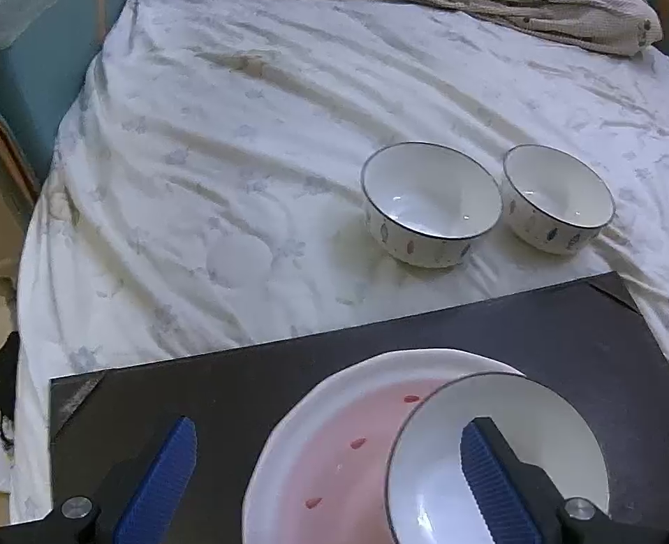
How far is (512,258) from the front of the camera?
349mm

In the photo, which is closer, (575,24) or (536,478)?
(536,478)

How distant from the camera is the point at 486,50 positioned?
59.5 cm

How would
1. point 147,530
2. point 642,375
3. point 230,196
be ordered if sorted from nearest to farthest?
point 147,530
point 642,375
point 230,196

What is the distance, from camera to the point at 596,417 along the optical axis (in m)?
0.26

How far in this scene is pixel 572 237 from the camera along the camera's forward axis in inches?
12.64

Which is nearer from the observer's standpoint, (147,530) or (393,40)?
(147,530)

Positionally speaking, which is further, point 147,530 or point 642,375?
point 642,375

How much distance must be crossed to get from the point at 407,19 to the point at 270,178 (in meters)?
0.52

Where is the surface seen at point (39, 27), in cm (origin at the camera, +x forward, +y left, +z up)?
(32.9, 31.5, 27.6)

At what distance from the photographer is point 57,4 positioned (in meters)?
0.37

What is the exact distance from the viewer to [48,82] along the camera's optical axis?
373mm

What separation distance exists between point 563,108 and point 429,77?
0.19m

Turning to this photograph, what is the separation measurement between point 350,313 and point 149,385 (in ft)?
0.49

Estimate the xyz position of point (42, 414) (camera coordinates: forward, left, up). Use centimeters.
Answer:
(23.7, 20.4, -9.5)

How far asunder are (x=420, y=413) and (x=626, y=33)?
38.37 inches

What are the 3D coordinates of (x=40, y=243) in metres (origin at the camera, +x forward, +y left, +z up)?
(0.320, 0.261, 0.031)

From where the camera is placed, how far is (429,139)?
1.435 feet

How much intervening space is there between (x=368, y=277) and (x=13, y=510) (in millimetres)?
320

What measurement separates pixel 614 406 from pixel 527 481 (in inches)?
10.08

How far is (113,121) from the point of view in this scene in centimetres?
41.4

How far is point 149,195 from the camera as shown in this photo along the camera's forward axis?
0.36 meters

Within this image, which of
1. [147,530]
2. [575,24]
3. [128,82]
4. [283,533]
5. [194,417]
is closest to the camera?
[147,530]
